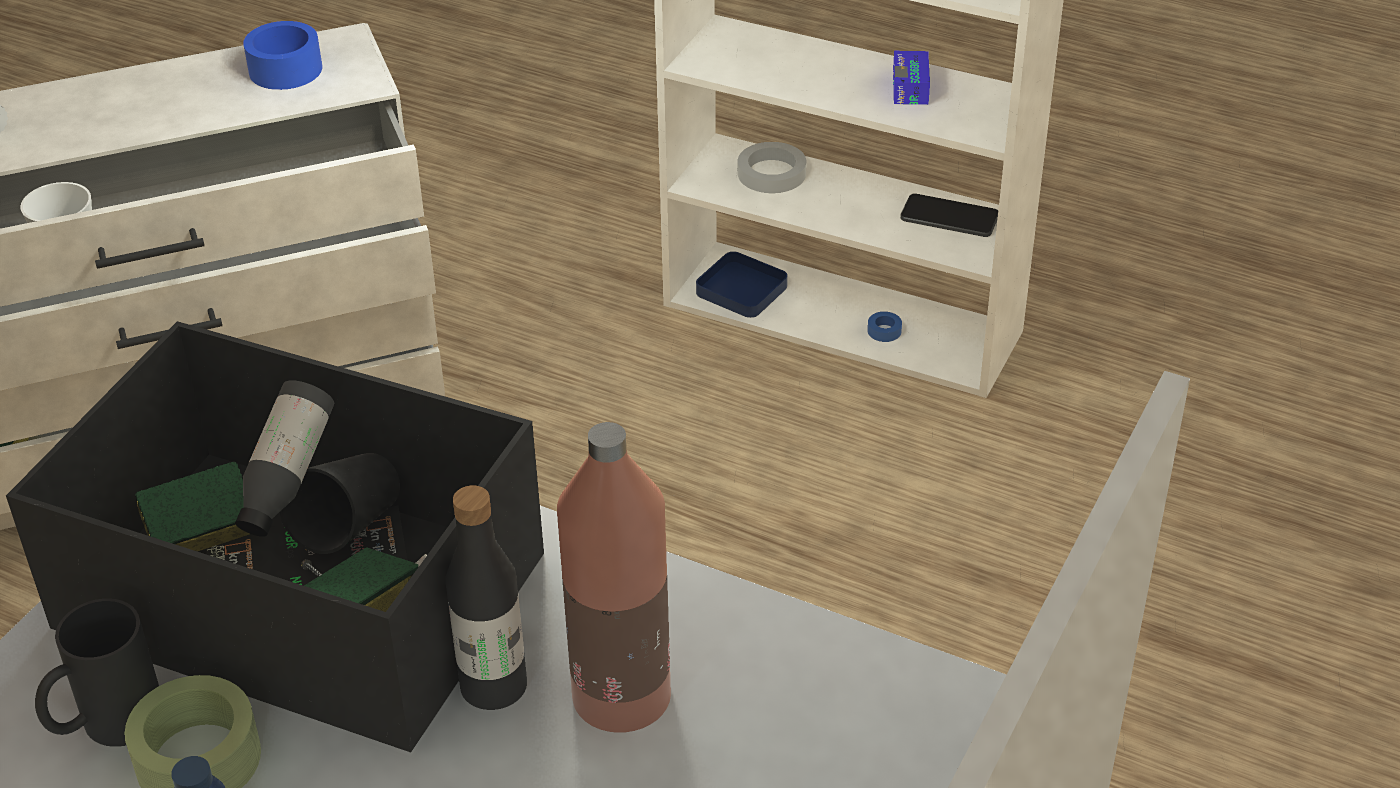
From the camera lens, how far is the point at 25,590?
9.275 ft

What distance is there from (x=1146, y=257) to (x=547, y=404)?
106.6cm

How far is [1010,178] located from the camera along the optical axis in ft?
9.326

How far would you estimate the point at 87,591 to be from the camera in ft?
5.798

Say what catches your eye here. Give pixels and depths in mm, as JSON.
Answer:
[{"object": "bottle", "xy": [615, 587], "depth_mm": 1614}, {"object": "mug", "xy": [100, 677], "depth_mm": 1669}]

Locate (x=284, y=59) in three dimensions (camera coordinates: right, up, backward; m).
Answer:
(-0.560, 0.451, -2.677)

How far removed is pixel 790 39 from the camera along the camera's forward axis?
10.046 feet

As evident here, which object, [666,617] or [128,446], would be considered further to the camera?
[128,446]

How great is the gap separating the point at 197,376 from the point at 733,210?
132.1 cm

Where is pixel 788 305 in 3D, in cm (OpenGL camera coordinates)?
(14.6, 14.6, -327.8)

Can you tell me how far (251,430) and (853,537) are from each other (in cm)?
116.0

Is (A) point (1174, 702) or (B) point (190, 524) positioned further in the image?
(A) point (1174, 702)

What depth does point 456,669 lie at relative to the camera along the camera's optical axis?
1768 millimetres

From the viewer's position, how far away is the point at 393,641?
1.628 meters

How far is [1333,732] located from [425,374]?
134.2 centimetres

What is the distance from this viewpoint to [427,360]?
9.364 ft

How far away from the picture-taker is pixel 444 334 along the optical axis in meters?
3.251

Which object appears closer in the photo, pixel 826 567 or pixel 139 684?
pixel 139 684
